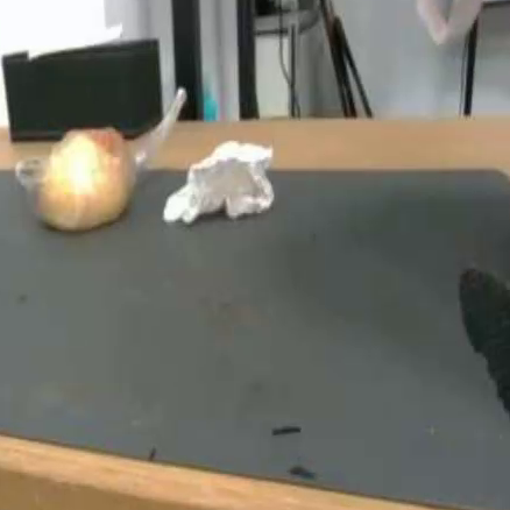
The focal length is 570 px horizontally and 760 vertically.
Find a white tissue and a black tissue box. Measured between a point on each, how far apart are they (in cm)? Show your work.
White tissue: at (226, 179), depth ≈ 47.2 cm
Black tissue box: at (94, 86), depth ≈ 83.6 cm
Difference in the image plane ≈ 22.2 cm
Depth difference = 83.6 - 47.2 = 36.4 cm
Straight-line distance = √(difference in the image plane² + depth difference²) = √(22.2² + 36.4²) = 42.6 cm
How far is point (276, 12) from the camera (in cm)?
209.1
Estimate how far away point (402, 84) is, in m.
2.88
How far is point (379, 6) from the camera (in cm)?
280.0
